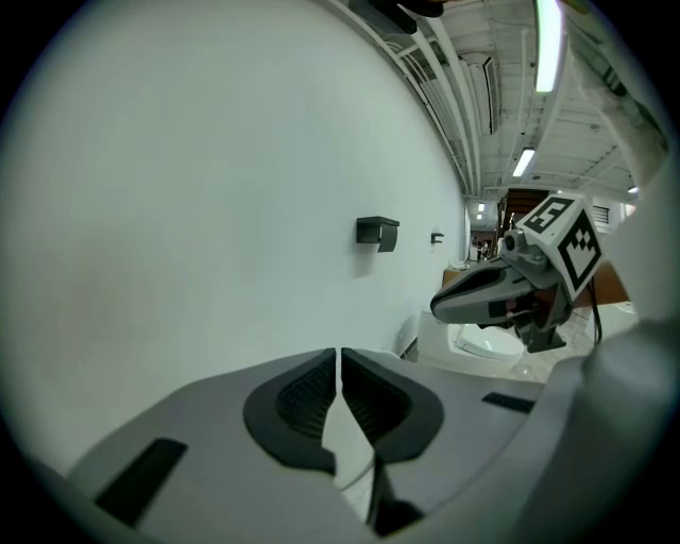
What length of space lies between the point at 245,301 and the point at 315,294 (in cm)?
21.4

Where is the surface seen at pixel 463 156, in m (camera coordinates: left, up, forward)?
(-2.133, 1.914, 1.966)

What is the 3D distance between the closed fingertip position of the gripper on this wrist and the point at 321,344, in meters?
0.505

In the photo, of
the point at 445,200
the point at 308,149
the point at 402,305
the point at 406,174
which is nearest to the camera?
the point at 308,149

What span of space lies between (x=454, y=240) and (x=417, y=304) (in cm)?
197.3

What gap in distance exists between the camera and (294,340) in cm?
47.4

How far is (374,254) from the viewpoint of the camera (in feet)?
2.364

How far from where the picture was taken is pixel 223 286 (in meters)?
0.321

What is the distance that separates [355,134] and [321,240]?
1.572ft

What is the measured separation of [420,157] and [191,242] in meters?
1.505

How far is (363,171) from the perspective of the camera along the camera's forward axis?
602 millimetres

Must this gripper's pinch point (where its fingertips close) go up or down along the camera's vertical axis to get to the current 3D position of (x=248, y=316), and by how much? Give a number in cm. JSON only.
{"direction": "down", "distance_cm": 6.6}

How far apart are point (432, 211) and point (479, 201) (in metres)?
4.449

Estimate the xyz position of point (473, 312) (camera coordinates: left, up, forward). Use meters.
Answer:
(-0.128, -0.041, 0.122)

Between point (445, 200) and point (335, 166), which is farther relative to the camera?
point (445, 200)

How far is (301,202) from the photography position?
434mm

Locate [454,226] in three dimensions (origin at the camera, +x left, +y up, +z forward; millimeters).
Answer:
(-1997, 730, 2363)

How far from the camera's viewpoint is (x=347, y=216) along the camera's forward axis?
1.874 feet

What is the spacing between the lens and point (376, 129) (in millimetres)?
632

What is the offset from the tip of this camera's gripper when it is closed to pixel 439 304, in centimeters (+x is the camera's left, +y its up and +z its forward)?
(-10.2, 1.5, 4.6)

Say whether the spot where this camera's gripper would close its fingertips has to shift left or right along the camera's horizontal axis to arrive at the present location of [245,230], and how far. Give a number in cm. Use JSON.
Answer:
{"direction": "left", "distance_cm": 22.5}

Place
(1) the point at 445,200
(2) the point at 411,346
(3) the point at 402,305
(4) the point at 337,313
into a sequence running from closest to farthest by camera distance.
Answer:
1. (4) the point at 337,313
2. (3) the point at 402,305
3. (2) the point at 411,346
4. (1) the point at 445,200

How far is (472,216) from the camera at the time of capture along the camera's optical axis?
4.862m

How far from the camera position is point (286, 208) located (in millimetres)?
407

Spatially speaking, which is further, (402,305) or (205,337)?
(402,305)

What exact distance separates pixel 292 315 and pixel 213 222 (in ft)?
1.061
